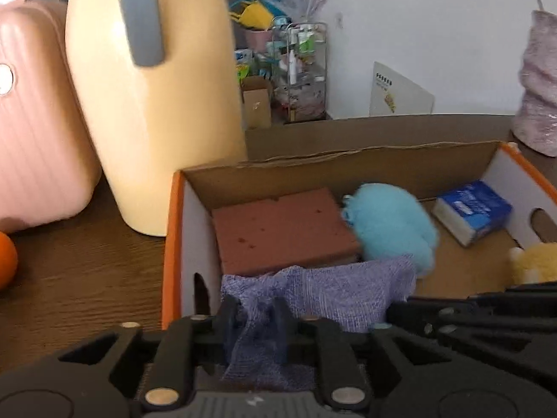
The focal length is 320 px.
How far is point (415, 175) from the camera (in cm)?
27.1
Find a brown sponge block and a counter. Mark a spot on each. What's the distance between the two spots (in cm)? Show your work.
Brown sponge block: at (284, 230), depth ≈ 23.7 cm
Counter: at (88, 281), depth ≈ 25.2 cm
Offset in the image plane ≈ 17.6 cm
Depth offset = 25.2 - 23.7 = 1.5 cm
Straight-line distance = √(offset in the image plane² + depth offset²) = √(17.6² + 1.5²) = 17.7 cm
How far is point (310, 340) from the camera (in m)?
0.094
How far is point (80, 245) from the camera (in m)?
0.284
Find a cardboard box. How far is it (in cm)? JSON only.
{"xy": [190, 212], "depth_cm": 22.5}
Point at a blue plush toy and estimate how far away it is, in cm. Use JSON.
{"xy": [391, 225], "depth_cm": 22.1}
